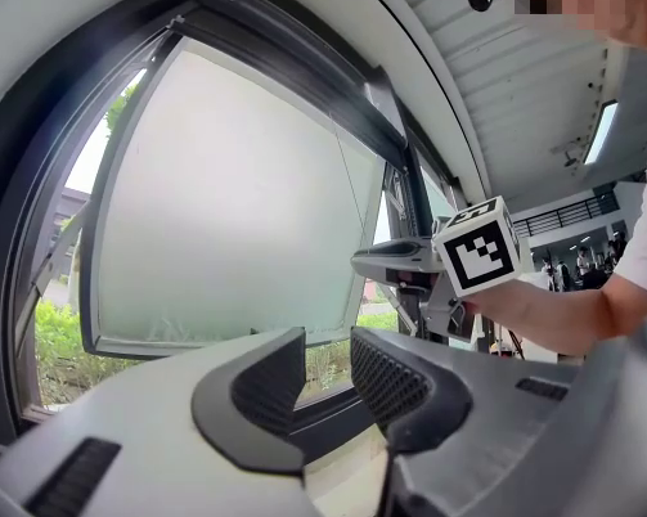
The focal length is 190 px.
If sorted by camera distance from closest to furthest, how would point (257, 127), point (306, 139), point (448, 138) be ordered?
point (257, 127), point (306, 139), point (448, 138)

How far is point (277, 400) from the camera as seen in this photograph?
86mm

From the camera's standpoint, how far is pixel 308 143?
532 mm

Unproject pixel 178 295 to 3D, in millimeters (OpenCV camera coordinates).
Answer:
(-336, 92, 393)

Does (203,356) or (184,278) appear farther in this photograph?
(184,278)

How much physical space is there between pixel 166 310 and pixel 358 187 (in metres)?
0.716

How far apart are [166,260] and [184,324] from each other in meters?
0.163

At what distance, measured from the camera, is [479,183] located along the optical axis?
81.00 inches

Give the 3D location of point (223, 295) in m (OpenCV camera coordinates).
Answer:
(-0.252, 0.096, 0.461)

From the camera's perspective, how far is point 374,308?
0.711 m

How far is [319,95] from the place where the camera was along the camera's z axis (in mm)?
455

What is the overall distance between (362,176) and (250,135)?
445 millimetres

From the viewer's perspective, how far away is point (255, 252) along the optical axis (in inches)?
19.61

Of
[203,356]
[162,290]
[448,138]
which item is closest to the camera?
[203,356]

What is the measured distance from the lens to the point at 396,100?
30.60 inches

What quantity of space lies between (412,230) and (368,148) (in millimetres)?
377

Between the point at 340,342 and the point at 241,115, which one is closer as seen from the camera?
the point at 241,115

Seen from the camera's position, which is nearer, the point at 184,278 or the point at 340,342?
the point at 184,278

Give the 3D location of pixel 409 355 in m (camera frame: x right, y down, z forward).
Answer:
(0.038, 0.044, 0.080)

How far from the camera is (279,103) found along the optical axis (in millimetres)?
447

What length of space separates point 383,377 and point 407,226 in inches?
24.97

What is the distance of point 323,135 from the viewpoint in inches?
22.10

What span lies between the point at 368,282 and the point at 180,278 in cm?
60.6
